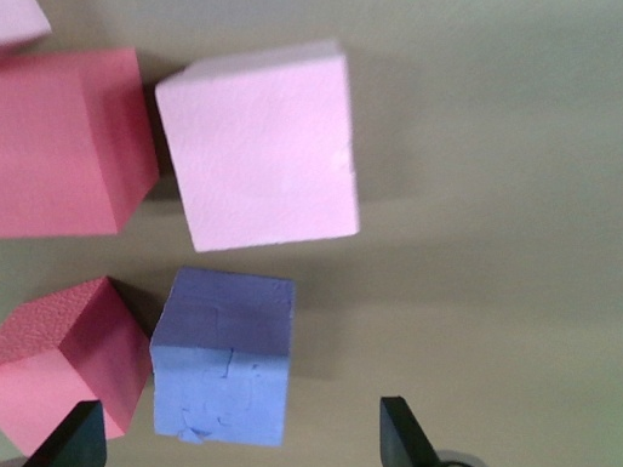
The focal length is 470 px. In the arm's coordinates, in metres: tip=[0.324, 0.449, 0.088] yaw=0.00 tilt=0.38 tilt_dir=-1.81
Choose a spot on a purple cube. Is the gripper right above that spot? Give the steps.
Purple cube: at (221, 357)
Going straight down, the gripper lands at: (267, 265)
Error right in the picture ≈ -0.014 m
Error up in the picture ≈ -0.010 m
Picture right, in the arm's axes = (cos(yaw), sin(yaw)) = (cos(0.00), sin(0.00)) = (1.000, 0.000)
Picture up, in the arm's axes = (-sin(yaw), cos(yaw)) = (0.000, 1.000)
Move = error right × picture right + error up × picture up = -0.014 × (1.000, 0.000) + (-0.010) × (0.000, 1.000) = (-0.014, -0.010) m
Goal = tip + move = (0.324, 0.449) + (-0.014, -0.010) = (0.310, 0.439) m
Length of the move = √((-0.014)² + (-0.010)²) = 0.017 m
Lined up (within 0.02 m)? 0.017 < 0.02, so yes
